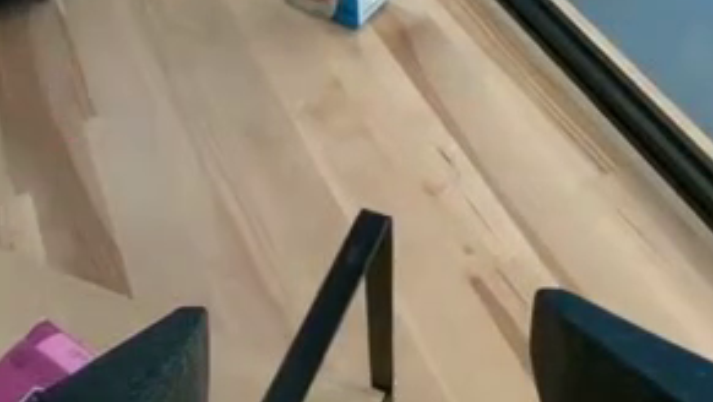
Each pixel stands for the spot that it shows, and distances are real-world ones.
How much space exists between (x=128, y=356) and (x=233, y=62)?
51.6 cm

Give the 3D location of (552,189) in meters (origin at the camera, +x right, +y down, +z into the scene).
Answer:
(0.118, -0.007, 0.494)

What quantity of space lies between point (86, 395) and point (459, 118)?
1.564ft

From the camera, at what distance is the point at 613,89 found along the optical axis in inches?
20.95

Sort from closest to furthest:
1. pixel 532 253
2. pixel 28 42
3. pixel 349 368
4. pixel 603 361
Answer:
pixel 603 361
pixel 349 368
pixel 532 253
pixel 28 42

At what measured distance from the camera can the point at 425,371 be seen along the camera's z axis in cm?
42.3

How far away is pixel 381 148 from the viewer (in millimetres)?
521

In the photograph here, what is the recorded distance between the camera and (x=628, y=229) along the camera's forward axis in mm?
474

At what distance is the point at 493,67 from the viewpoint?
564mm

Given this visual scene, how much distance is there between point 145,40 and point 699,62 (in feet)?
5.095

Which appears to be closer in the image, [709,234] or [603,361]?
[603,361]

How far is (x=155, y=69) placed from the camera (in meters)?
0.579

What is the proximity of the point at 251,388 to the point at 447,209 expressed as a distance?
17.6 centimetres

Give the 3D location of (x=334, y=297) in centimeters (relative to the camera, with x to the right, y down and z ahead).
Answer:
(-0.7, 2.9, 24.3)

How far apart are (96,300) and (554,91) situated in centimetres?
32.7

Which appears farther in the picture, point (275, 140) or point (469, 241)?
point (275, 140)

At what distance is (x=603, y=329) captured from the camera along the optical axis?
92 millimetres

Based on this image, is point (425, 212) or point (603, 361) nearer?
point (603, 361)

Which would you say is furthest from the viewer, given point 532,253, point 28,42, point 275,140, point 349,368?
point 28,42

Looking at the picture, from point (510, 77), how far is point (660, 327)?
0.663 feet

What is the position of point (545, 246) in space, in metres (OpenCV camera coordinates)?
(0.108, 0.026, 0.469)

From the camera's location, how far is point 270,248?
47.6 cm

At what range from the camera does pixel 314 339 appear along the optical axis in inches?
9.21
